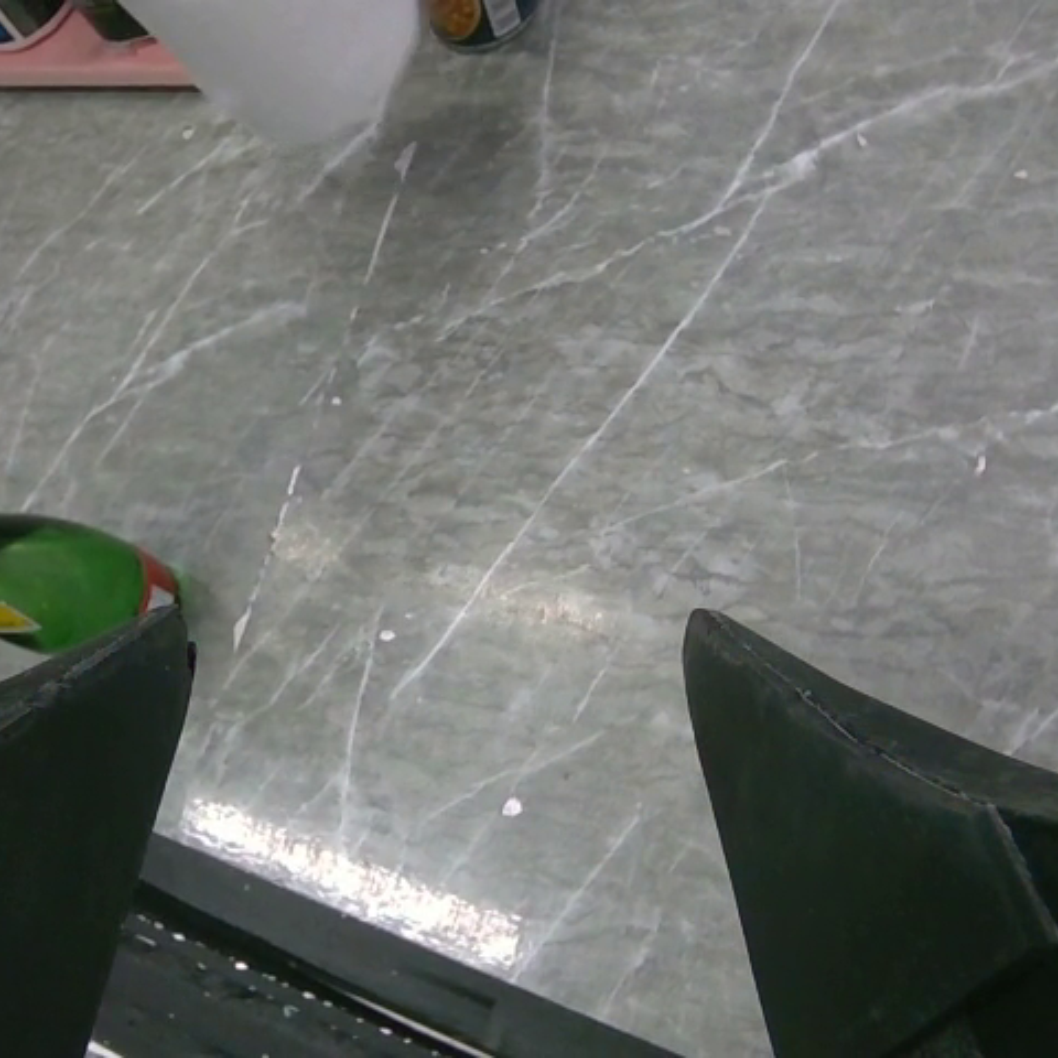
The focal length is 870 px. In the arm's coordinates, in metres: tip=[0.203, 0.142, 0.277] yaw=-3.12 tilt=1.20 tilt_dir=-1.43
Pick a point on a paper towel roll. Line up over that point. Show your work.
Paper towel roll: at (342, 49)
Spot straight below the gripper: (644, 736)
Error right in the picture: about -0.100 m
Error up in the picture: about 0.303 m
Picture right, in the arm's axes = (cos(yaw), sin(yaw)) = (cos(-3.12), sin(-3.12)) = (-1.000, -0.022)
Picture up, in the arm's axes = (-sin(yaw), cos(yaw)) = (0.022, -1.000)
Move = error right * picture right + error up * picture up = -0.100 * (-1.000, -0.022) + 0.303 * (0.022, -1.000) = (0.107, -0.301) m
Goal = tip + move = (0.203, 0.142) + (0.107, -0.301) = (0.310, -0.159) m
Length of the move = sqrt(0.107^2 + (-0.301)^2) = 0.319 m
Lined up to begin with (within 0.02 m)? 0.319 >= 0.02, so no
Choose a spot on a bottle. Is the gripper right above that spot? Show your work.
Bottle: at (47, 585)
Spot straight below the gripper: (644, 736)
Error right in the picture: about -0.256 m
Error up in the picture: about 0.067 m
Picture right, in the arm's axes = (cos(yaw), sin(yaw)) = (cos(-3.12), sin(-3.12)) = (-1.000, -0.022)
Picture up, in the arm's axes = (-sin(yaw), cos(yaw)) = (0.022, -1.000)
Move = error right * picture right + error up * picture up = -0.256 * (-1.000, -0.022) + 0.067 * (0.022, -1.000) = (0.257, -0.061) m
Goal = tip + move = (0.203, 0.142) + (0.257, -0.061) = (0.460, 0.081) m
Length of the move = sqrt(0.257^2 + (-0.061)^2) = 0.264 m
Lined up (within 0.02 m)? 0.264 >= 0.02, so no
